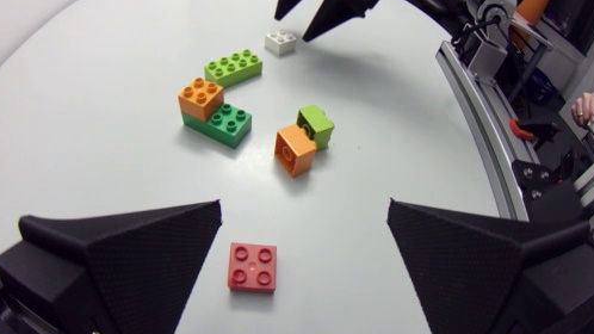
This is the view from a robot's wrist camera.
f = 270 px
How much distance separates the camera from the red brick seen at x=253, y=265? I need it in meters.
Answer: Roughly 0.171 m from the viewpoint.
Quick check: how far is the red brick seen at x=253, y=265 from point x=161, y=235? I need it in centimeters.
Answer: About 11.2 cm apart.
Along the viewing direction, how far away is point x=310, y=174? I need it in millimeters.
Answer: Estimated at 242 mm.
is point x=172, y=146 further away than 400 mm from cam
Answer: no
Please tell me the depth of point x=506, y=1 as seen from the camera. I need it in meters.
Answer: 0.239 m or so.
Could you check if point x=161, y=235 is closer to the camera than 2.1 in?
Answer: no
